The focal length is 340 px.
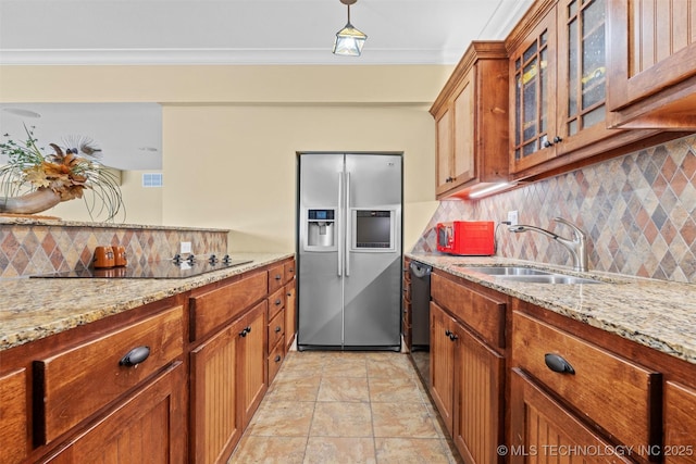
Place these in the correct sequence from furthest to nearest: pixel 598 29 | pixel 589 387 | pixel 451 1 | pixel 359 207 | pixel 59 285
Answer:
1. pixel 359 207
2. pixel 451 1
3. pixel 598 29
4. pixel 59 285
5. pixel 589 387

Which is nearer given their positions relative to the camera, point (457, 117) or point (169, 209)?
point (457, 117)

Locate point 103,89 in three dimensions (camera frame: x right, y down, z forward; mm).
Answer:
(-2240, -1307, 3158)

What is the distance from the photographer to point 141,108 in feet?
10.9

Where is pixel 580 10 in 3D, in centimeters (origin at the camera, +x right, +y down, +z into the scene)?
(95, -90, 140)

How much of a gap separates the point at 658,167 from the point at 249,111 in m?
3.00

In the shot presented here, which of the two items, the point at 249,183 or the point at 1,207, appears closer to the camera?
the point at 1,207

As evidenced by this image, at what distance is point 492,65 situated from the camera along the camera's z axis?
2082 millimetres

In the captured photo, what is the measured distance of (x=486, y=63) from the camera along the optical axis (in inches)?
82.0

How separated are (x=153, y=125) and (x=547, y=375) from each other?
14.4 feet

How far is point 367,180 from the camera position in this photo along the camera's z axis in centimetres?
307

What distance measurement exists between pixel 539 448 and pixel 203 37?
11.2 ft

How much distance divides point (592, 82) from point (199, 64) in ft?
10.1

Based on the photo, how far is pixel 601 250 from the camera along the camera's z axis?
159cm

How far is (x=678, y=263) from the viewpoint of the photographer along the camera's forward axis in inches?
48.5

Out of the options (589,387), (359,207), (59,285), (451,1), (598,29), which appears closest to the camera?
(589,387)

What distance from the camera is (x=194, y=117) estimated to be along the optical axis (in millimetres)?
3221

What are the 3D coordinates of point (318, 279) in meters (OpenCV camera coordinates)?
(-0.27, 0.43, 3.09)

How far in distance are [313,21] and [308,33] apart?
0.17 meters

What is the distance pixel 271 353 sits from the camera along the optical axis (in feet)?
7.26

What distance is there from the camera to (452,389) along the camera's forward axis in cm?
162

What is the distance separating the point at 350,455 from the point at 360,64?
2.98 metres

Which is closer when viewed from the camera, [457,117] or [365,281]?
[457,117]
